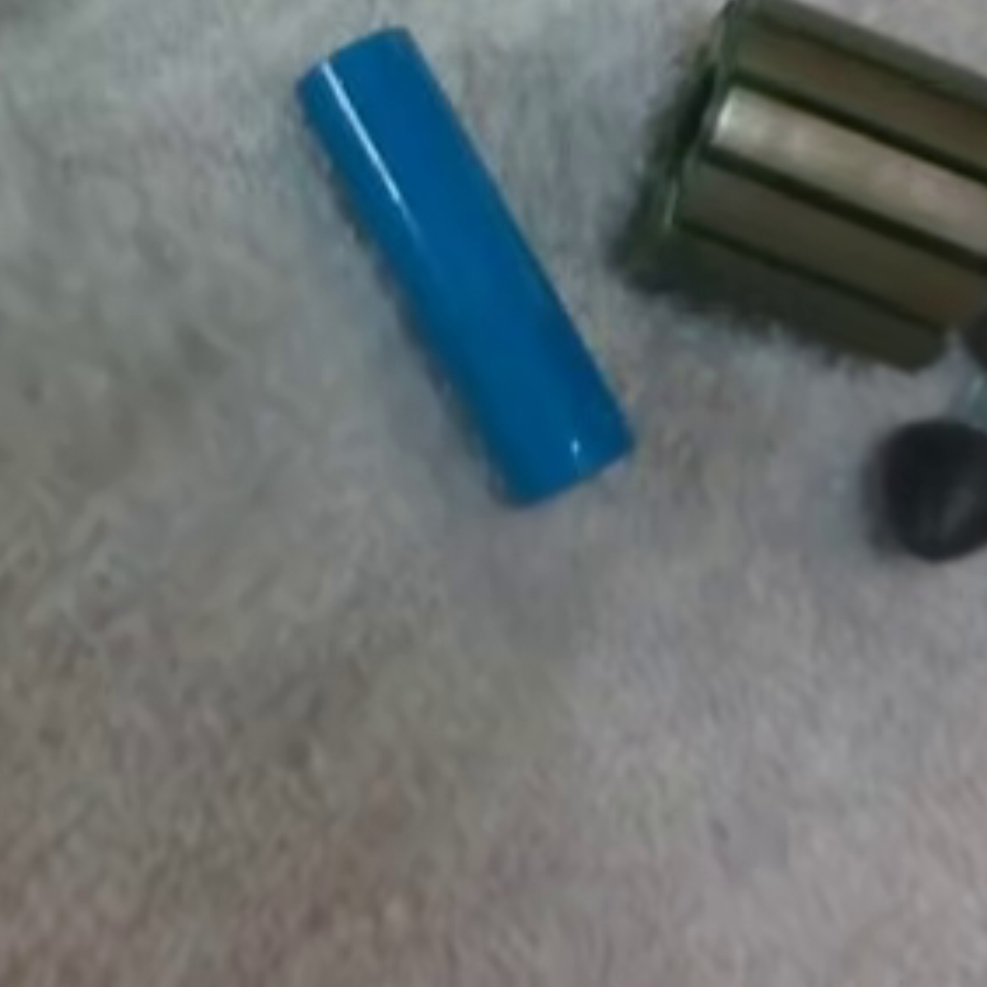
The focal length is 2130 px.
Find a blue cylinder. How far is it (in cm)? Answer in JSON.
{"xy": [467, 267], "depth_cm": 27.7}
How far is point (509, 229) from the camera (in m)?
0.28
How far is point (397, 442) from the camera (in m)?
0.28
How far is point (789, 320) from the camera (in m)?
0.28
